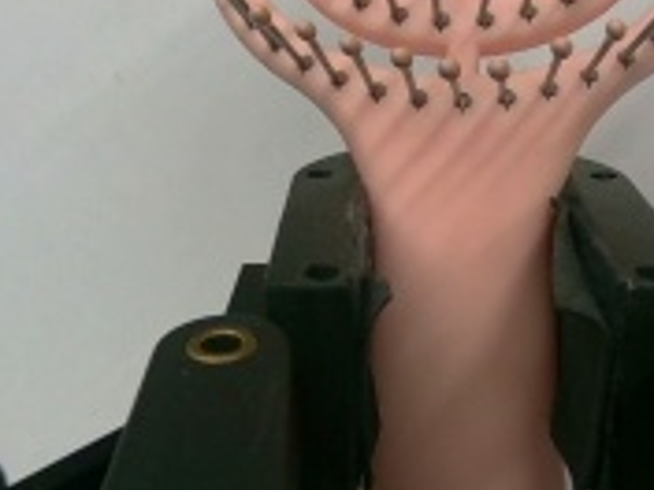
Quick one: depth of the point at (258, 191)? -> ~0.187m
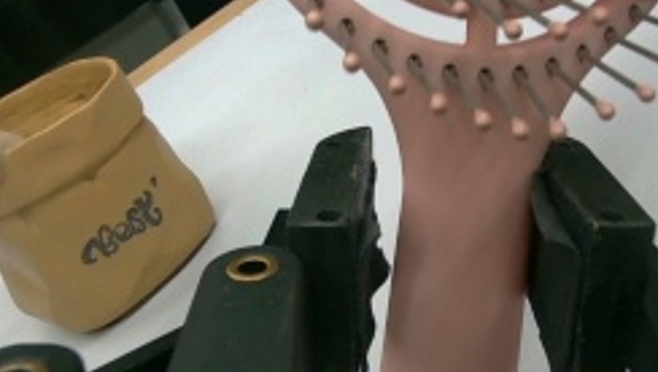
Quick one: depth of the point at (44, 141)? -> ~0.206m
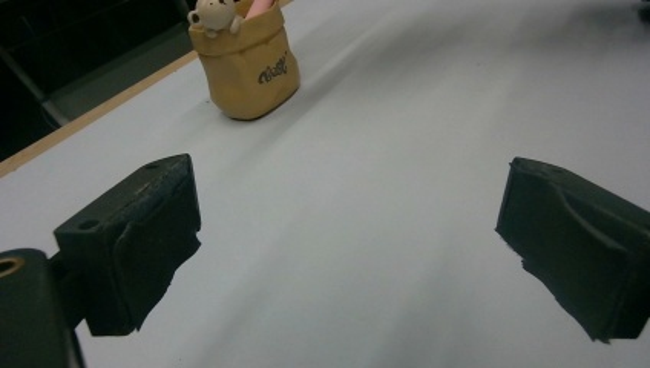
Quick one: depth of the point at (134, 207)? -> ~0.072m
